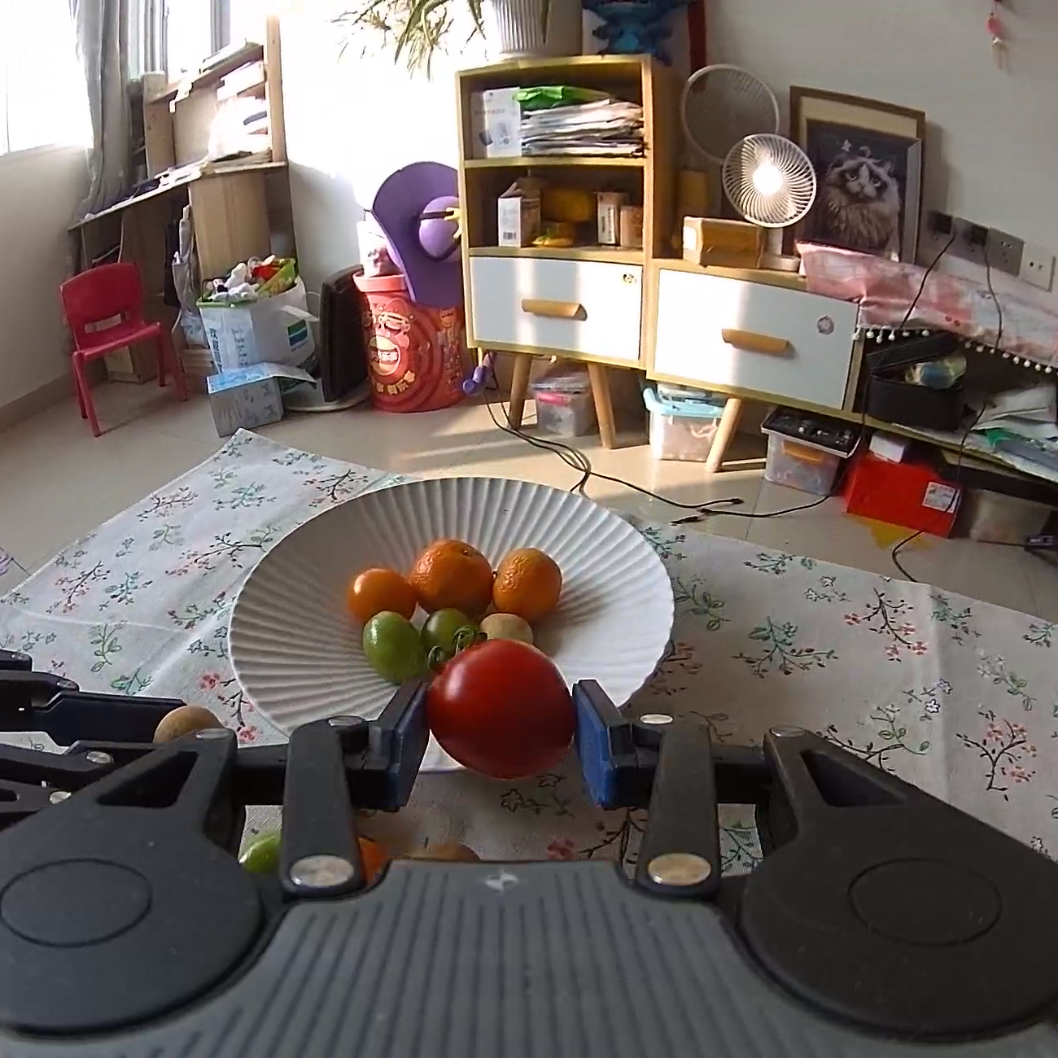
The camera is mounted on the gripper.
If a background remover erased everything farther away than the nearer of the red tomato at (501,710) and the orange tomato at (379,589), would the red tomato at (501,710) survive?

yes

Suppose the red tomato at (501,710) and the orange tomato at (379,589) were shifted, keeping their distances from the camera, so it looked straight through both. Which would be at the back, the orange tomato at (379,589) or the red tomato at (501,710)?

the orange tomato

Would shoving the floral cloth at (972,721) rightward bring it closer to the middle of the picture?

no

